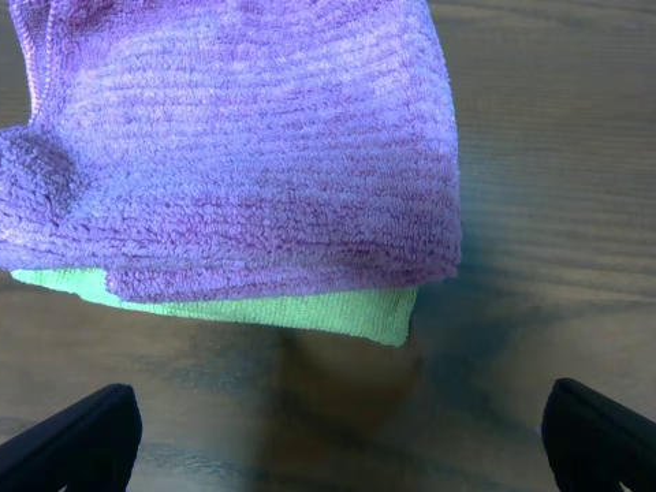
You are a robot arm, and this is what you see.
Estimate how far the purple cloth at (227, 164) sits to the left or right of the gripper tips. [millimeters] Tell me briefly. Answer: Just about 35 mm to the left.
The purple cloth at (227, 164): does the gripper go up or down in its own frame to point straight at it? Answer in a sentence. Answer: It's up in the gripper's frame.
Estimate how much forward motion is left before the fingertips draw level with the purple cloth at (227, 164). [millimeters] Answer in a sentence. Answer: I'd say 77 mm.
